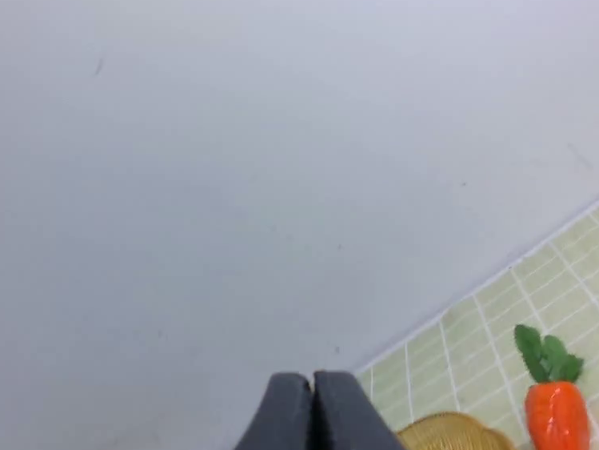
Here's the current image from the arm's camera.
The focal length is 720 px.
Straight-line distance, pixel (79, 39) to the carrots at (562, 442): 49 cm.
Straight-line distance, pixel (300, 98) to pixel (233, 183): 10 cm.
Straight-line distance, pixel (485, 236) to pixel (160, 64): 36 cm.
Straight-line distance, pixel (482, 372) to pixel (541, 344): 11 cm.
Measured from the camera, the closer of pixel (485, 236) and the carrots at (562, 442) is the carrots at (562, 442).
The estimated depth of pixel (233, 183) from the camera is 69 cm.
